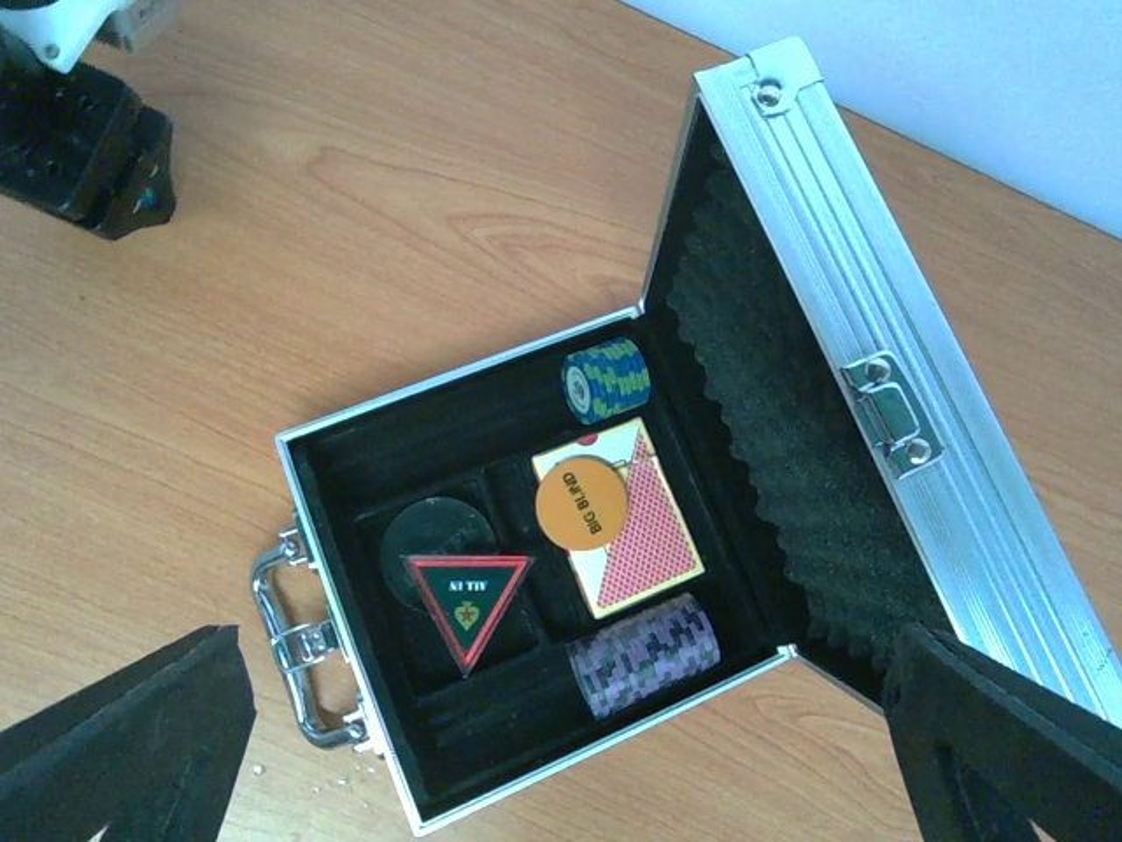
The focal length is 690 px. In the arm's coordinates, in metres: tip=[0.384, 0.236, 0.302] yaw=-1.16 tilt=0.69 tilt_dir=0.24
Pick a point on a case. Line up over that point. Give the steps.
Case: at (456, 730)
Spot straight below the gripper: (499, 601)
Offset right in the image ≈ -0.020 m
Offset up in the image ≈ -0.066 m
Image right, in the arm's axes = (cos(yaw), sin(yaw)) = (cos(-1.16), sin(-1.16)) = (0.399, -0.917)
Image up, in the arm's axes = (-sin(yaw), cos(yaw)) = (0.917, 0.399)
Move = offset right × image right + offset up × image up = -0.020 × (0.399, -0.917) + (-0.066) × (0.917, 0.399) = (-0.069, -0.008) m
Target = tip + move = (0.384, 0.236) + (-0.069, -0.008) = (0.315, 0.228) m
Distance to move = √((-0.069)² + (-0.008)²) = 0.069 m
Lined up to begin with (within 0.02 m)? 0.069 ≥ 0.02, so no
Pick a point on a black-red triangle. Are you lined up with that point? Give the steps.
Black-red triangle: at (470, 606)
Spot straight below the gripper: (499, 601)
Offset right in the image ≈ -0.015 m
Offset up in the image ≈ -0.003 m
Image right, in the arm's axes = (cos(yaw), sin(yaw)) = (cos(-1.16), sin(-1.16)) = (0.399, -0.917)
Image up, in the arm's axes = (-sin(yaw), cos(yaw)) = (0.917, 0.399)
Move = offset right × image right + offset up × image up = -0.015 × (0.399, -0.917) + (-0.003) × (0.917, 0.399) = (-0.009, 0.013) m
Target = tip + move = (0.384, 0.236) + (-0.009, 0.013) = (0.375, 0.249) m
Distance to move = √((-0.009)² + 0.013²) = 0.016 m
Lined up (within 0.02 m)? 0.016 < 0.02, so yes
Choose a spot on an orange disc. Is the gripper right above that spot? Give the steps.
Orange disc: at (586, 504)
Spot straight below the gripper: (499, 601)
Offset right in the image ≈ 0.043 m
Offset up in the image ≈ 0.050 m
Image right, in the arm's axes = (cos(yaw), sin(yaw)) = (cos(-1.16), sin(-1.16)) = (0.399, -0.917)
Image up, in the arm's axes = (-sin(yaw), cos(yaw)) = (0.917, 0.399)
Move = offset right × image right + offset up × image up = 0.043 × (0.399, -0.917) + 0.050 × (0.917, 0.399) = (0.063, -0.019) m
Target = tip + move = (0.384, 0.236) + (0.063, -0.019) = (0.447, 0.217) m
Distance to move = √(0.063² + (-0.019)²) = 0.066 m
Lined up (within 0.02 m)? 0.066 ≥ 0.02, so no
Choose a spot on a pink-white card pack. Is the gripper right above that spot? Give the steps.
Pink-white card pack: at (646, 537)
Spot straight below the gripper: (499, 601)
Offset right in the image ≈ 0.077 m
Offset up in the image ≈ 0.033 m
Image right, in the arm's axes = (cos(yaw), sin(yaw)) = (cos(-1.16), sin(-1.16)) = (0.399, -0.917)
Image up, in the arm's axes = (-sin(yaw), cos(yaw)) = (0.917, 0.399)
Move = offset right × image right + offset up × image up = 0.077 × (0.399, -0.917) + 0.033 × (0.917, 0.399) = (0.061, -0.057) m
Target = tip + move = (0.384, 0.236) + (0.061, -0.057) = (0.445, 0.179) m
Distance to move = √(0.061² + (-0.057)²) = 0.083 m
Lined up (within 0.02 m)? 0.083 ≥ 0.02, so no
